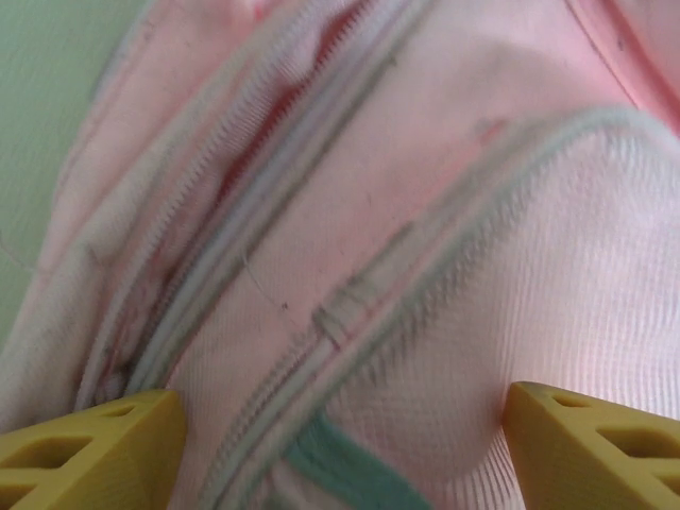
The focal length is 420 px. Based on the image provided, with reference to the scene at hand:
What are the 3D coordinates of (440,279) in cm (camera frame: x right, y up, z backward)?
(2.2, -0.5, -8.9)

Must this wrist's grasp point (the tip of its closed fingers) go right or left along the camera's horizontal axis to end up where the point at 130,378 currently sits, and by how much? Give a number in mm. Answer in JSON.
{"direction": "left", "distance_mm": 48}

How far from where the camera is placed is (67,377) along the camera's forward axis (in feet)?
0.277

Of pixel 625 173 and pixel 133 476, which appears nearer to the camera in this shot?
pixel 133 476

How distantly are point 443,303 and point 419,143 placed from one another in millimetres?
37

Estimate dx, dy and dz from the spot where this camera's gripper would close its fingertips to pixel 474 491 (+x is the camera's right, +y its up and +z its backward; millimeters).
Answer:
(30, -19, -1)

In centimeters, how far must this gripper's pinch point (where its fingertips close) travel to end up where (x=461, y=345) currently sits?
3.0

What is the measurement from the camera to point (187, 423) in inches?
3.79

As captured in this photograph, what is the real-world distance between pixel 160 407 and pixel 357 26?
0.302 ft

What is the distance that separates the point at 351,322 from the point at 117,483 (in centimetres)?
5.0

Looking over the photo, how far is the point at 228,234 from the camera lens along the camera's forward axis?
3.56 inches

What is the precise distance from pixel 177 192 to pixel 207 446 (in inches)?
2.14

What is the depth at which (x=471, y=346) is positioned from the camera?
0.094 m

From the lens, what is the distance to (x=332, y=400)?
85 millimetres

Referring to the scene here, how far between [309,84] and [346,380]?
6.4 cm

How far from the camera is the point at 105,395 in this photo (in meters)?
0.089

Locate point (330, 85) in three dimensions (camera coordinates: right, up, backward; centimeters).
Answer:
(-0.1, 3.8, -9.3)

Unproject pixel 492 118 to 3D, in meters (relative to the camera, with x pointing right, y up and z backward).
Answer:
(0.037, 0.033, -0.099)

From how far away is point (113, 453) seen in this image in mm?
68

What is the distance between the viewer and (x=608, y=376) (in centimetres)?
10.3

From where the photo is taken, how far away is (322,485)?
3.41 inches

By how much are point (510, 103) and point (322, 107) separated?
0.155 ft

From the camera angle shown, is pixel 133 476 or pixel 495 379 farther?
pixel 495 379
